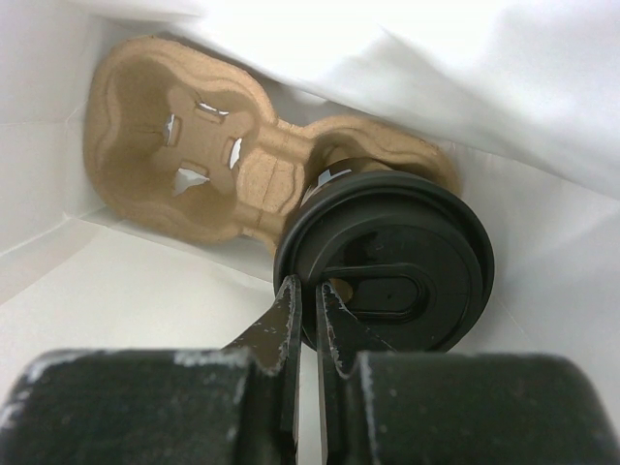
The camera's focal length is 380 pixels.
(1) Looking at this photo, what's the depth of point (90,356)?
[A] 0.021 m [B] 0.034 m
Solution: B
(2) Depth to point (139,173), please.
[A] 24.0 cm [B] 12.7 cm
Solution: A
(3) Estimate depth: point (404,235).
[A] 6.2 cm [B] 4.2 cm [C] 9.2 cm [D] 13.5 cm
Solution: D
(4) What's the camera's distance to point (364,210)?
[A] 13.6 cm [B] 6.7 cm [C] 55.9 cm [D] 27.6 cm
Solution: A
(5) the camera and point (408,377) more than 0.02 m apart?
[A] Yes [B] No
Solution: A
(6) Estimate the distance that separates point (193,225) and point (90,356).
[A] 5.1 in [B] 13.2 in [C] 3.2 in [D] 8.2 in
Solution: D
